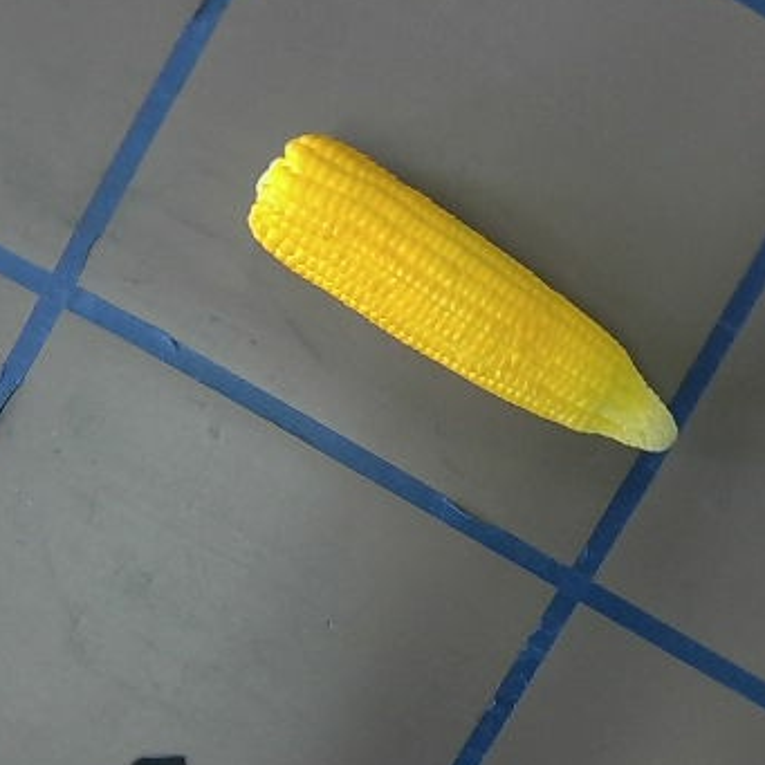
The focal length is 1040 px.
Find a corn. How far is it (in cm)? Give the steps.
Location: (333, 214)
Opposite edges: (267, 172), (672, 442)
Size in pixels = √((672 − 267)² + (442 − 172)²) = 487 px
Actual size ≈ 18.1 cm
Distance from the camera = focal length × actual size / size in pixels = 1040 × 18.1 / 487 = 38.7 cm
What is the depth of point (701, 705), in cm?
42.6
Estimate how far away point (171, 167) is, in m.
0.413
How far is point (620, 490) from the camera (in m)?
0.421
